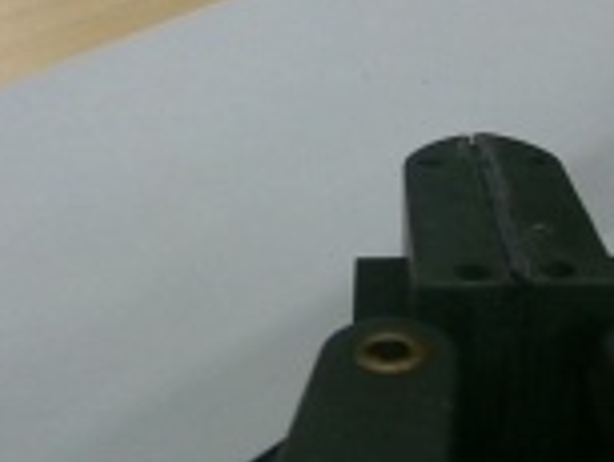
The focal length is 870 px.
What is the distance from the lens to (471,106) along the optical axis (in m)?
0.322

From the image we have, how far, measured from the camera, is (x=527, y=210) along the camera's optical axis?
0.307 ft

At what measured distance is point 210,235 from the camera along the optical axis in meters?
0.290

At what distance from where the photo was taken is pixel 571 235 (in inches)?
3.46

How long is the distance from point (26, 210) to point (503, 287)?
0.241m

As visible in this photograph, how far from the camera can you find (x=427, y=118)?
0.320m

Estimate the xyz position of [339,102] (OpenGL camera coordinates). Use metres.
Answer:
(0.013, 0.048, -0.324)

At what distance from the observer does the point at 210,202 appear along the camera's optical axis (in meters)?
0.297

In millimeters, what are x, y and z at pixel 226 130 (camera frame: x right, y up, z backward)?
(-28, 36, -316)

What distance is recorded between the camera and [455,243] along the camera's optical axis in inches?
3.48

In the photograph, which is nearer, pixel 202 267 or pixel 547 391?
pixel 547 391

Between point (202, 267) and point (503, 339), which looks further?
point (202, 267)

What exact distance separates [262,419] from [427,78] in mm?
147

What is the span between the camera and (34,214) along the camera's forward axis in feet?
0.965

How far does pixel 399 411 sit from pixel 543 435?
2.3cm

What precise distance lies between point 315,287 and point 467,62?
11.8cm

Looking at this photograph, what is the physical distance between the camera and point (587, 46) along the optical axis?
0.342 metres

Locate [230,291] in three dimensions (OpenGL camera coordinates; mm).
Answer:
(-23, -18, -278)

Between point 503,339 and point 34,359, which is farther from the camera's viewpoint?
point 34,359

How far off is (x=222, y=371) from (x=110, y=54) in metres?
0.140
